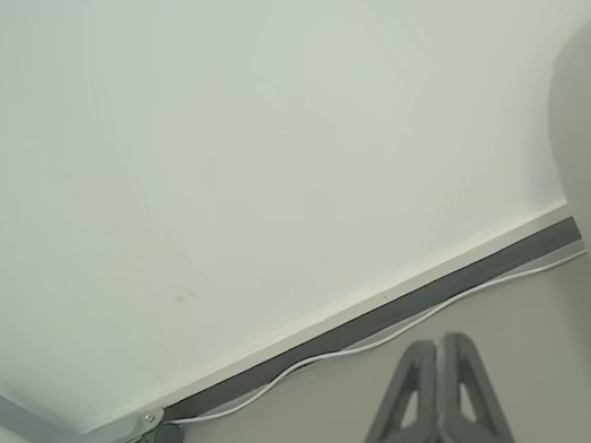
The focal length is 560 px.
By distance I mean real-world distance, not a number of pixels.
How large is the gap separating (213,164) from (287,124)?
0.370 feet

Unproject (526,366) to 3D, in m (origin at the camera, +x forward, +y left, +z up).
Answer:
(0.654, -0.285, -0.181)

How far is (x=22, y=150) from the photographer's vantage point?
78.9 centimetres

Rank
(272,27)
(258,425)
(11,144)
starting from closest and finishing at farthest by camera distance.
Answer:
(272,27) → (11,144) → (258,425)

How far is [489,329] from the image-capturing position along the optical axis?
0.742 meters

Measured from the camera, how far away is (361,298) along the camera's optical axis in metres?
0.874

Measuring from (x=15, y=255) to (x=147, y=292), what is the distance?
17.5cm

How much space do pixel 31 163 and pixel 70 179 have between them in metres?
0.046

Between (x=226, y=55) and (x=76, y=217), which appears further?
(x=76, y=217)

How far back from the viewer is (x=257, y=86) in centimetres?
71.5

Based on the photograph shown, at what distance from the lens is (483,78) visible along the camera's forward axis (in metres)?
0.681

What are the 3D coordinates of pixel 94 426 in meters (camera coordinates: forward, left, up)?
(1.069, 0.363, -0.372)

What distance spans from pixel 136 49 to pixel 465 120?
0.389 m

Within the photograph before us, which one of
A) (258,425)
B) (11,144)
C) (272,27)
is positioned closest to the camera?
(272,27)

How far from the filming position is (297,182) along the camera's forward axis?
0.779 m

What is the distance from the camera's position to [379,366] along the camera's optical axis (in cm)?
83.3

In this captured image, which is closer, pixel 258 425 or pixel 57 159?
pixel 57 159

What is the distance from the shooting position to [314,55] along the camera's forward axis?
2.259ft

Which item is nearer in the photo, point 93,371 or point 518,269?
point 518,269

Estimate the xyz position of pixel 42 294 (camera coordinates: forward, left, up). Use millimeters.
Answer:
(911, 366, -111)

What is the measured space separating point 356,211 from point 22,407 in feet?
2.245

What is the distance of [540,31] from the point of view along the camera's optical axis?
643mm

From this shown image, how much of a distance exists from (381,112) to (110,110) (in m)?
0.321
